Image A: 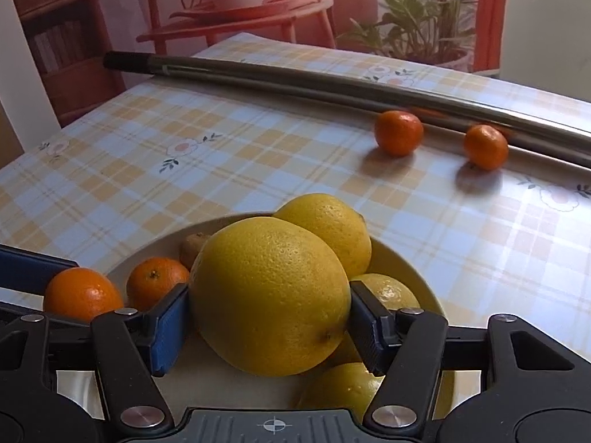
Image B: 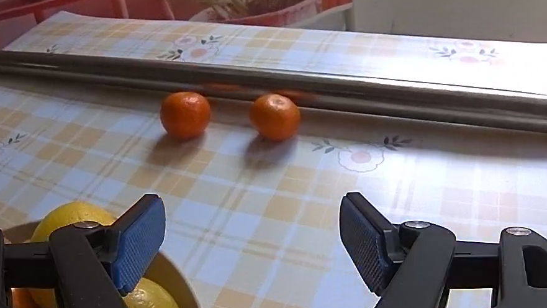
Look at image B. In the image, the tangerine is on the left.
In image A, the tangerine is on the right.
